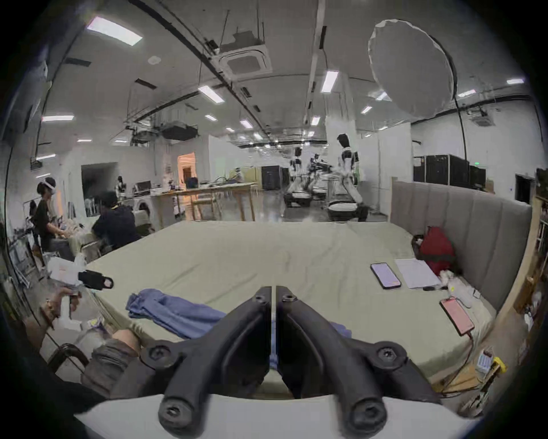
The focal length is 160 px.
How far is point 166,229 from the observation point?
1279mm

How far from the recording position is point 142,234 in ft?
5.923

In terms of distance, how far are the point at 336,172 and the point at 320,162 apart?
293 millimetres

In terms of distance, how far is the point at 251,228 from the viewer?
1213 millimetres

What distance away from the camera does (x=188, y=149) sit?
6736 mm

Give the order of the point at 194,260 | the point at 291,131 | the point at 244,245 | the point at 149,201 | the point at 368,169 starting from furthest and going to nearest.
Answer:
1. the point at 291,131
2. the point at 368,169
3. the point at 149,201
4. the point at 244,245
5. the point at 194,260

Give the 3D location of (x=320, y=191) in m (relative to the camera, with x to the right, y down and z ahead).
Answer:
(1.484, -0.906, 4.943)

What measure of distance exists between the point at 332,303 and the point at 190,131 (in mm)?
7990

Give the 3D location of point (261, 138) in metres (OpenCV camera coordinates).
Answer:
(-0.696, -4.504, 8.223)

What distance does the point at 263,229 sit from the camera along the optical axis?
1.167 meters

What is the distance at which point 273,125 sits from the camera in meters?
8.083

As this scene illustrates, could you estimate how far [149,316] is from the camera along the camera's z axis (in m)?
0.342

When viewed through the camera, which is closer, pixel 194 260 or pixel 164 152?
pixel 194 260

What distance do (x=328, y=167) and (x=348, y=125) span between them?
423.3cm

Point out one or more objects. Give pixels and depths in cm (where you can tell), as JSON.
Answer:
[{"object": "white paper", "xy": [416, 273]}, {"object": "shirt", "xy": [178, 312], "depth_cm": 37.7}, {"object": "red bag", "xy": [436, 250]}, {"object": "grey headboard", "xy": [462, 225]}]

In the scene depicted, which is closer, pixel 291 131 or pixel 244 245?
pixel 244 245

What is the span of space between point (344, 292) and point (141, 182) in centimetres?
844.6

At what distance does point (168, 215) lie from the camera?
2.693 m
